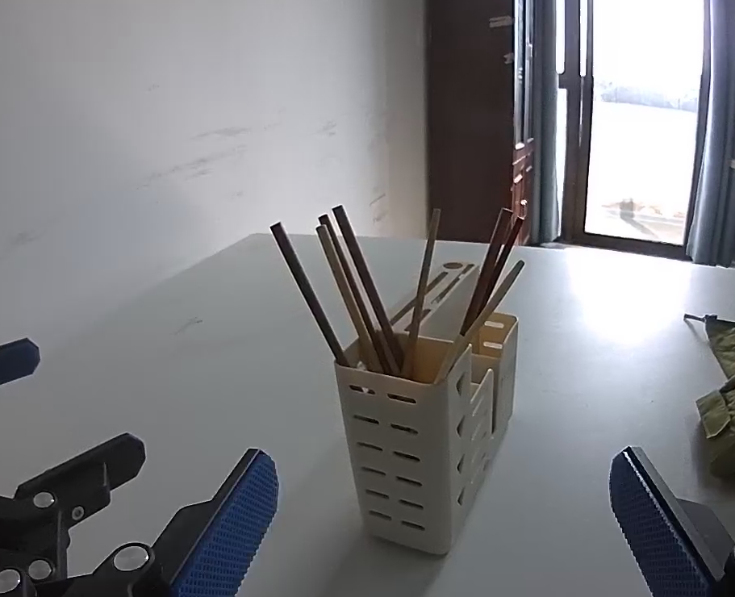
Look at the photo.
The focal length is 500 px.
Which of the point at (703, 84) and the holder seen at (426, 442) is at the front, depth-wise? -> The holder seen at (426, 442), by the look of it.
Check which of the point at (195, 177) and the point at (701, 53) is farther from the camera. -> I'd go with the point at (701, 53).
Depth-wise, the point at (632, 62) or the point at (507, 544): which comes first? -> The closer one is the point at (507, 544).
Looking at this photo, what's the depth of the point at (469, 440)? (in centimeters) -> 34.9 centimeters from the camera.
